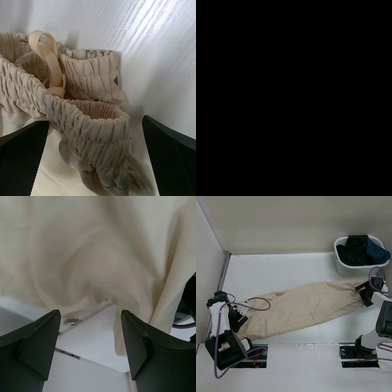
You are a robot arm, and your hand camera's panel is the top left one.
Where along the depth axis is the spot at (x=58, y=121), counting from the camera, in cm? Somewhere near 12 cm.
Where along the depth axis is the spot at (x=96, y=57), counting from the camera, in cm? Somewhere near 13 cm.
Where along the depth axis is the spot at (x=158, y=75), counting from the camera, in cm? Somewhere near 13 cm.
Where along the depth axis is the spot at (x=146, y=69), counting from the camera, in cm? Somewhere near 13 cm.
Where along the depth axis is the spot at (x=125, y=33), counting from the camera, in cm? Somewhere near 13 cm.
